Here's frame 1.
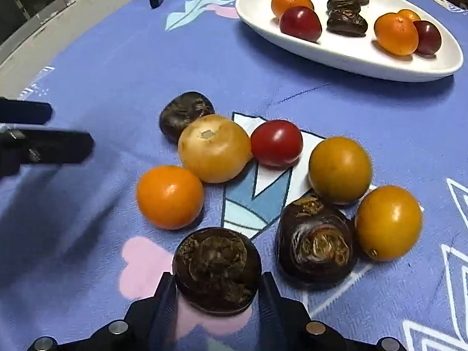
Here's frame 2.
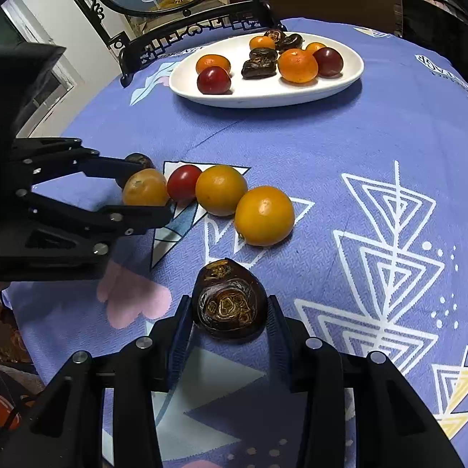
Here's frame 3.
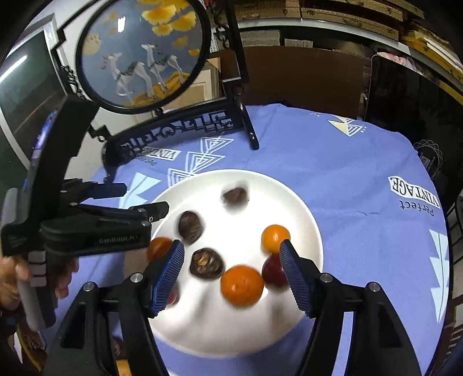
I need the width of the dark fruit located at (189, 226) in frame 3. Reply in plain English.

Roughly 1.4 in.

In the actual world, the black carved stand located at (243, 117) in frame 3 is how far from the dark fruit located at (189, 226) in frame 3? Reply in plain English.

Approximately 9.5 in.

